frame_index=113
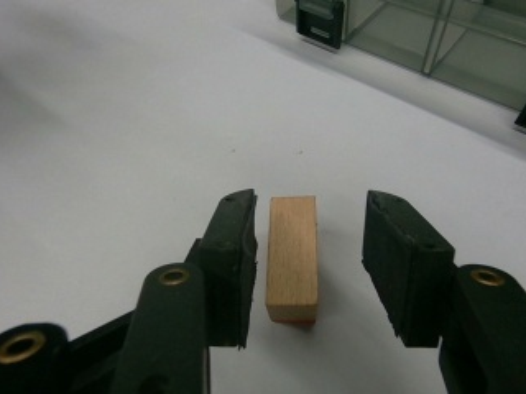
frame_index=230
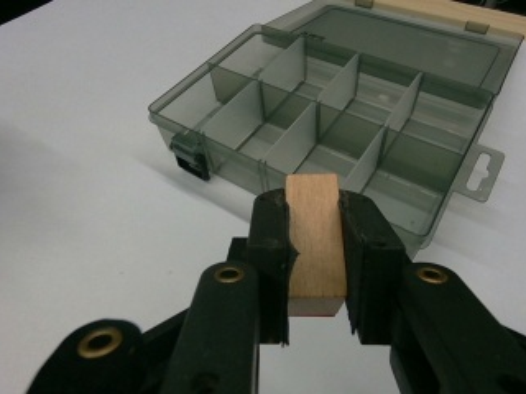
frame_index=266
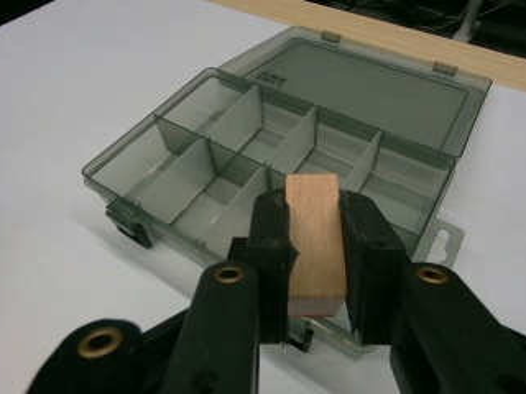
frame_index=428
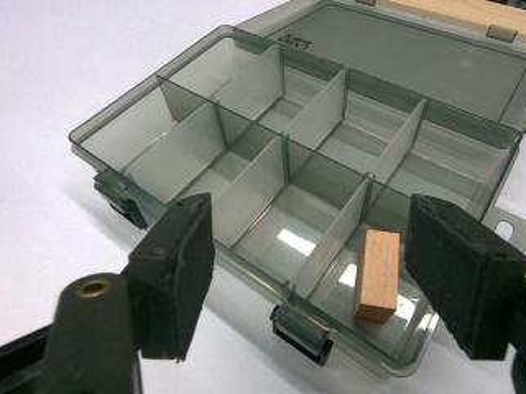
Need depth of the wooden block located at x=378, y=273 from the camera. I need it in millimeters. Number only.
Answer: 149
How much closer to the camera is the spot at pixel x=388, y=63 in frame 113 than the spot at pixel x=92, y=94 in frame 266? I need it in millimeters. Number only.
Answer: 162
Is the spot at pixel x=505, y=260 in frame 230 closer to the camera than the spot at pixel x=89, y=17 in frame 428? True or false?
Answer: true
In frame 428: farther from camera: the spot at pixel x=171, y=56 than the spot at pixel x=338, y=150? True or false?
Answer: true
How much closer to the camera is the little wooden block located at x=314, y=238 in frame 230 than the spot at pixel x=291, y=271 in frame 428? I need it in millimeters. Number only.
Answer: 98
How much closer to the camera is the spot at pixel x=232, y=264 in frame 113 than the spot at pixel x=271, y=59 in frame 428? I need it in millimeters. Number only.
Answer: 161
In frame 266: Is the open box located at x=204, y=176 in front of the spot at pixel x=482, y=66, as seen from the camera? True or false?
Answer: true
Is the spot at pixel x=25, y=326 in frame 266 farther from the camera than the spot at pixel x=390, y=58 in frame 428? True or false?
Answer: false
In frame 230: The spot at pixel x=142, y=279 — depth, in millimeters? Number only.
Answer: 216
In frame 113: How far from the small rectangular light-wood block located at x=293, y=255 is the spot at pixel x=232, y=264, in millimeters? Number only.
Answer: 30
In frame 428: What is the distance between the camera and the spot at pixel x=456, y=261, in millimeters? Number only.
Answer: 75
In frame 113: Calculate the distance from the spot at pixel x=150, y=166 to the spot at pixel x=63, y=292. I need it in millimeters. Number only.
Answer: 62
